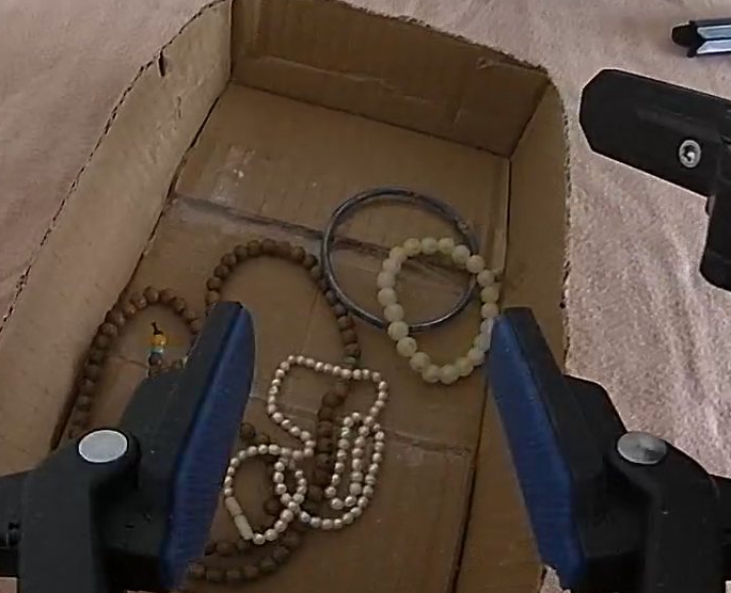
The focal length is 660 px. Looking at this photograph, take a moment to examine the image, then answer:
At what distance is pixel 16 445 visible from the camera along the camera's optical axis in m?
0.199

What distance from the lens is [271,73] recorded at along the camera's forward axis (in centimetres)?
31.9

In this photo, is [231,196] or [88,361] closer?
[88,361]

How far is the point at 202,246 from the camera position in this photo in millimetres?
282

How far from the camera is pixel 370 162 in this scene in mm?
316

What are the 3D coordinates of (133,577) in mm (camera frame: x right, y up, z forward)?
(-28, -36, 73)

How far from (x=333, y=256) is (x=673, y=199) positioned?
19.8cm

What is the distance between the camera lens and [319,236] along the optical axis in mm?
290

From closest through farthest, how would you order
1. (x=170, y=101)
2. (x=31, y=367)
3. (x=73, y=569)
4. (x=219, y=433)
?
(x=73, y=569) < (x=219, y=433) < (x=31, y=367) < (x=170, y=101)

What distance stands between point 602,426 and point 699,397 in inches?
9.23

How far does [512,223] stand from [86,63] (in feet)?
0.793

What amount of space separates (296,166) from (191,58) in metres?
0.071

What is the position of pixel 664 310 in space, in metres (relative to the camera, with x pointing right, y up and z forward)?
(0.148, -0.012, 0.305)

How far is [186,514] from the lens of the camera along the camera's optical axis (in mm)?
81

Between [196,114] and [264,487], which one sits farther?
[196,114]

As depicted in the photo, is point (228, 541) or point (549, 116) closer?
point (228, 541)

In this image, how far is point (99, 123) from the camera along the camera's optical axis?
306 millimetres

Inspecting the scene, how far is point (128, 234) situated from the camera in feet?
0.851

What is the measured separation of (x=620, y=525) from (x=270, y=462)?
0.584 ft

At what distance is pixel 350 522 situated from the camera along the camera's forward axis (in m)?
0.232

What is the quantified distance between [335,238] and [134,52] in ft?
0.533

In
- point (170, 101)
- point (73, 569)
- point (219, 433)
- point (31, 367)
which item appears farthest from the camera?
point (170, 101)

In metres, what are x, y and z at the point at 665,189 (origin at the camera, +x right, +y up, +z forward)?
(0.171, 0.055, 0.344)
